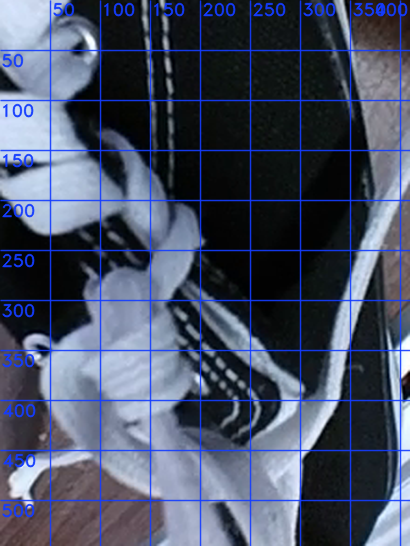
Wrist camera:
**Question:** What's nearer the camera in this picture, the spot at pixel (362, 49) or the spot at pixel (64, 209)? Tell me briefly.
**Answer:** The spot at pixel (64, 209), it seems.

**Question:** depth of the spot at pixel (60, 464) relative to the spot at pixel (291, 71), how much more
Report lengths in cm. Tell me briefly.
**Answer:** About 10.2 centimeters further away.

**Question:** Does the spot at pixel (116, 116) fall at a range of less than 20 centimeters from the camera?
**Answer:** Yes.

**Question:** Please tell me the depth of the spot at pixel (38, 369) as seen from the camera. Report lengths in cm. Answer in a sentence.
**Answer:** Its depth is about 16.5 centimeters.

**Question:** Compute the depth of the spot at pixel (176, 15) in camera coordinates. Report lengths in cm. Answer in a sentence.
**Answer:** Its depth is about 8.3 centimeters.

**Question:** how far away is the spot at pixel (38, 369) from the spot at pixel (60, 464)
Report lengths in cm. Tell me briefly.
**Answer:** Roughly 4.5 centimeters.

